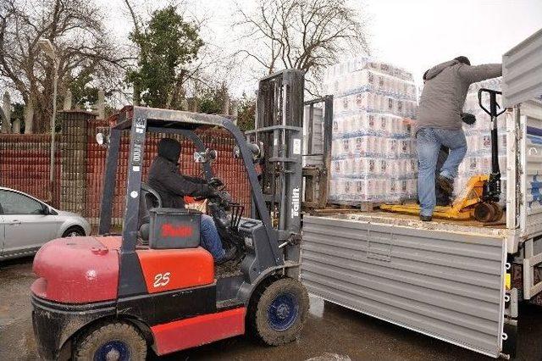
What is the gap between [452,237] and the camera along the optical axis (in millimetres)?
3904

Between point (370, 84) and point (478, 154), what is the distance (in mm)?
1805

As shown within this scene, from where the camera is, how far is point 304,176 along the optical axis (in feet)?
20.0

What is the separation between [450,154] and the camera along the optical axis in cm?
529

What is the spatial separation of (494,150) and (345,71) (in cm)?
235

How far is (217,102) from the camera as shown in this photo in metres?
21.3

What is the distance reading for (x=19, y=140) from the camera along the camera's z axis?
12.5 meters

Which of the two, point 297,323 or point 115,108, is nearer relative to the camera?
point 297,323

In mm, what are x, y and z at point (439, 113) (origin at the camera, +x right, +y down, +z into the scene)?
(2031, -799, 4965)

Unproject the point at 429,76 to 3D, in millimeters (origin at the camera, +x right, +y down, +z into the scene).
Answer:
(1979, -1293, 5148)

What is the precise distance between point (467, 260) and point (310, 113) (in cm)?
343

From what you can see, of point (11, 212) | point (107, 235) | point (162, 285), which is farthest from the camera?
point (11, 212)

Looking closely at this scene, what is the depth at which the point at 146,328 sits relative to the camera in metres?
3.56

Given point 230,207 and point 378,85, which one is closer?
point 230,207

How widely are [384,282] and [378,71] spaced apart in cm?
296

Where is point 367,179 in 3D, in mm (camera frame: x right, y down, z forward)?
(1316, -17, 5656)

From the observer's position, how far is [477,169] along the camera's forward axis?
226 inches

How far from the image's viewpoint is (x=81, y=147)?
1150cm

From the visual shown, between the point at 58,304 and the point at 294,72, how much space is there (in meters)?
3.38

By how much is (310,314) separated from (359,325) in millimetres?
682

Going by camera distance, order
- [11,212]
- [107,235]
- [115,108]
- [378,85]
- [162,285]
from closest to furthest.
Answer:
[162,285] < [107,235] < [378,85] < [11,212] < [115,108]

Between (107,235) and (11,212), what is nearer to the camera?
(107,235)

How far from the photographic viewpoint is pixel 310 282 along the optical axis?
5.51m
